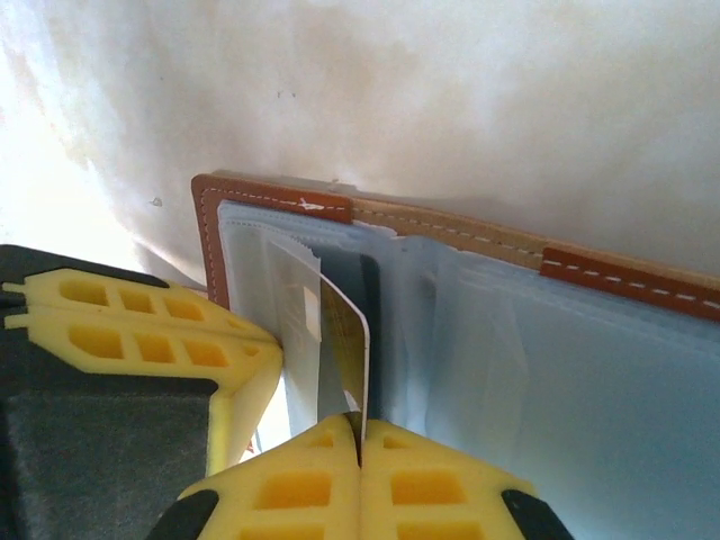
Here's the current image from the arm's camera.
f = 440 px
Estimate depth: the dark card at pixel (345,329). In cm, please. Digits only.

9.9

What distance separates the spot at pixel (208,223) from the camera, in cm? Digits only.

13.0

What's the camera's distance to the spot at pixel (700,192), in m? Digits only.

0.063

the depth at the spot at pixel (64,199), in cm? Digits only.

19.8

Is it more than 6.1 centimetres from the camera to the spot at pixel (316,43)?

yes

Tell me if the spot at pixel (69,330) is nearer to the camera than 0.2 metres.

yes

